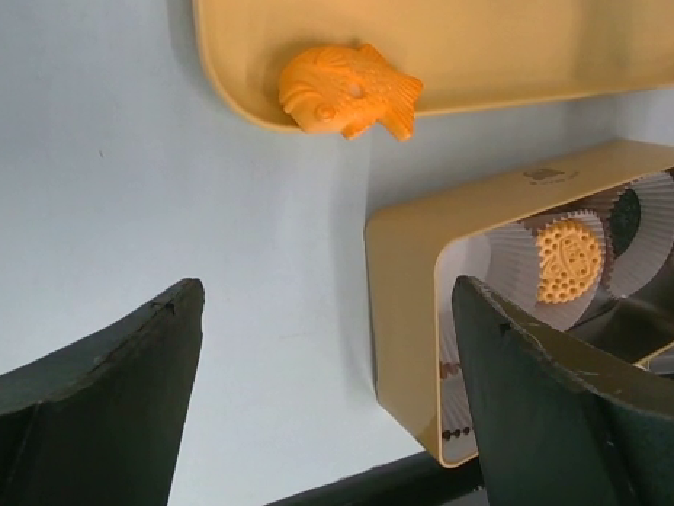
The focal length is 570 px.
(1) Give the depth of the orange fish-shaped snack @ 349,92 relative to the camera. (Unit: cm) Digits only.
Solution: 20.3
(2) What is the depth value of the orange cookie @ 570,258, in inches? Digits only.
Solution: 11.7
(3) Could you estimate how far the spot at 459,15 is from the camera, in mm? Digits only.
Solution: 244
